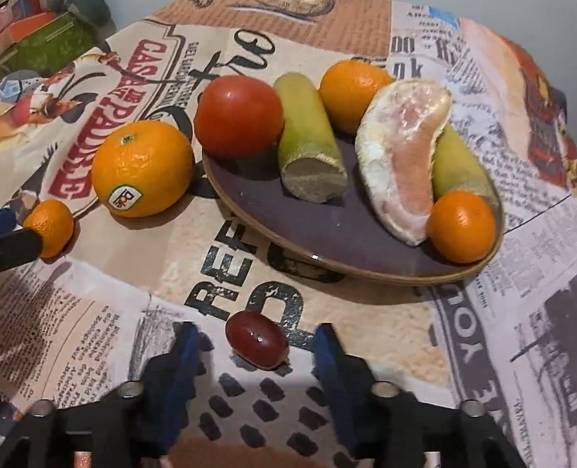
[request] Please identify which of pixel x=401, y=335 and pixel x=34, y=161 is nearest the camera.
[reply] Pixel x=401, y=335.
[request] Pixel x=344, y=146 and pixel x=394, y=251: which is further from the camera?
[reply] Pixel x=344, y=146.
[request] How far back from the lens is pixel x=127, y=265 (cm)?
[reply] 15 cm.
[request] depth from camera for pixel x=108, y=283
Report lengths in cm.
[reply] 14 cm.
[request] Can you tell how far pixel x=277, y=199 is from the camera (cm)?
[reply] 16 cm.
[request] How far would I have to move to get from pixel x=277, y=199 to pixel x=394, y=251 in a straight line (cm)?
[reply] 7 cm.
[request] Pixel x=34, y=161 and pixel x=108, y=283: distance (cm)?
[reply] 16 cm.
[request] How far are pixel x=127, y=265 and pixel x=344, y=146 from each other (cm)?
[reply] 16 cm.
